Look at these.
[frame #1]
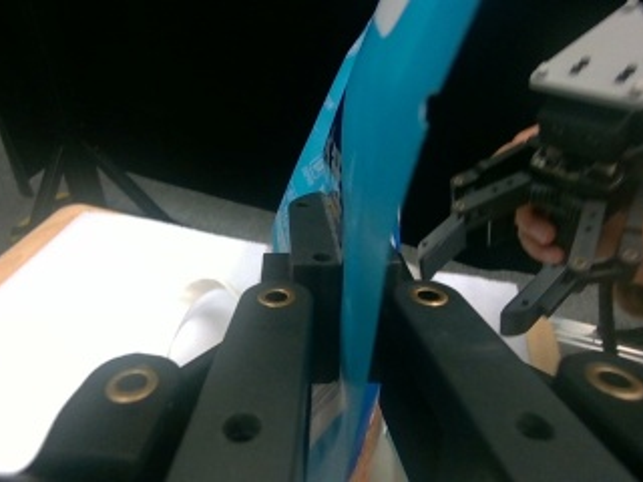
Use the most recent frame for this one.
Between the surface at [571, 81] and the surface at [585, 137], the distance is 31 mm.
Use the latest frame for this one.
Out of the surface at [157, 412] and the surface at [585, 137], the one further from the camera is the surface at [585, 137].
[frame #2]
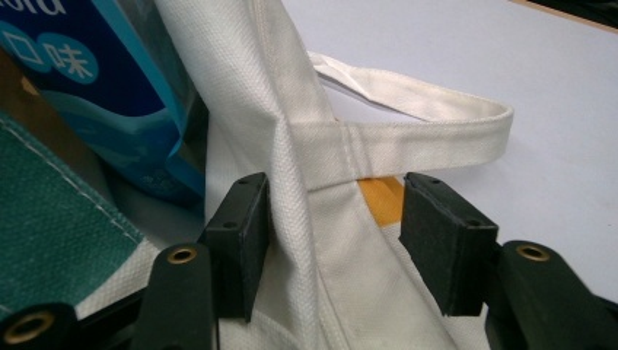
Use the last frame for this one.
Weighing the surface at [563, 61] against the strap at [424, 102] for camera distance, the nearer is the strap at [424, 102].
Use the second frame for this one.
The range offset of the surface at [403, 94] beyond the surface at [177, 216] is 54 mm.
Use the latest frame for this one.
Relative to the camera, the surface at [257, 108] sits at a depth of 87 mm.
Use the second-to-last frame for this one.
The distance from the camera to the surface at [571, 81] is 232 mm.
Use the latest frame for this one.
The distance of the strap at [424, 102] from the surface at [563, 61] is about 134 mm.
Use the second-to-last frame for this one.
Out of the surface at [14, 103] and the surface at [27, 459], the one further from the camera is the surface at [14, 103].
